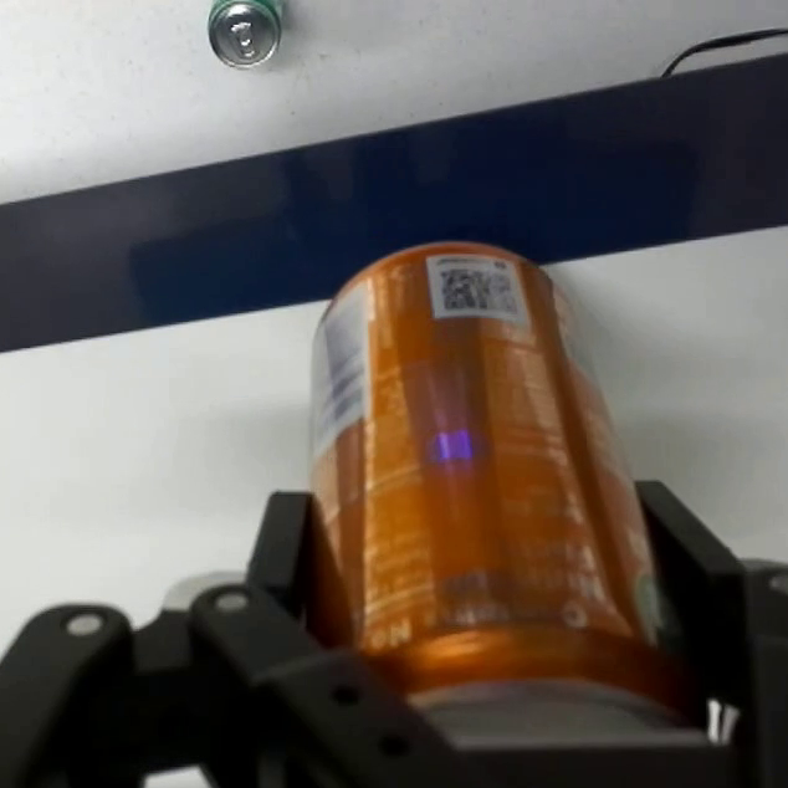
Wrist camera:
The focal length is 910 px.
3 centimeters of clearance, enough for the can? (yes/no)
No.
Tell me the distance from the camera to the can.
Around 14.6 centimeters.
